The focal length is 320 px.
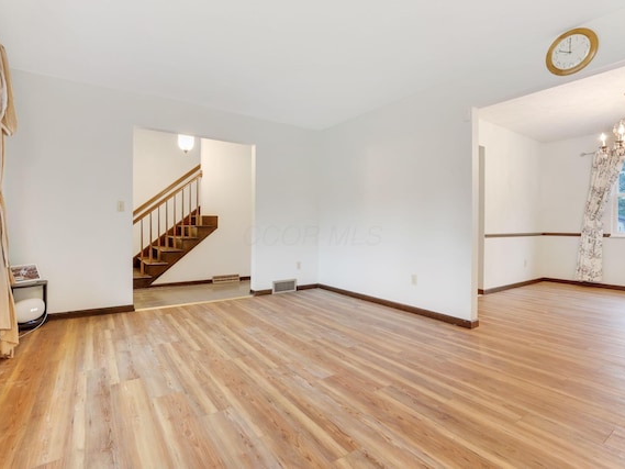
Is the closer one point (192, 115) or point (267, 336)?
point (267, 336)

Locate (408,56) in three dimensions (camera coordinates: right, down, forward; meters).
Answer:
(0.85, -1.58, 2.86)

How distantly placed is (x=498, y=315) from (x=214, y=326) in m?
3.11

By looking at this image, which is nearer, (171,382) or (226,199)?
(171,382)

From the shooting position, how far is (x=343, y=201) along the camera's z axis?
15.6ft

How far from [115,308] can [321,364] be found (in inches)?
103

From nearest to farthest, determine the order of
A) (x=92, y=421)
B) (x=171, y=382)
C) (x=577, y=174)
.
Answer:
(x=92, y=421) < (x=171, y=382) < (x=577, y=174)

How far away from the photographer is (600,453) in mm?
1406

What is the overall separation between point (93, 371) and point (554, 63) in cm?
412

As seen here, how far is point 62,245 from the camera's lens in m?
3.33

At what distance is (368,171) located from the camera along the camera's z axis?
171 inches

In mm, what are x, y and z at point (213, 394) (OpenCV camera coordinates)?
(-578, 937, 1876)

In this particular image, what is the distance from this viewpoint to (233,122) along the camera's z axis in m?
4.34

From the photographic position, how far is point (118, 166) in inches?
141

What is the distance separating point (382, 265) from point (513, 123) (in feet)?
9.95

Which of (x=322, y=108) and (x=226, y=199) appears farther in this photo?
(x=226, y=199)

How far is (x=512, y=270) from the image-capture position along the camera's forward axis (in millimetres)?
5316

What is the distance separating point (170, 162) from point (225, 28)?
165 inches

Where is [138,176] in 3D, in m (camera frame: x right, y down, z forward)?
(-3.17, -1.06, 5.85)

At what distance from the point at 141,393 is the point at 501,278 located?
16.8ft

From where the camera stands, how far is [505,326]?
3.24m

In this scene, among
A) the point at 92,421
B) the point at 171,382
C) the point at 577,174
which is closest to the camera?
the point at 92,421

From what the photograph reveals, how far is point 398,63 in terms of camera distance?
2.98 m
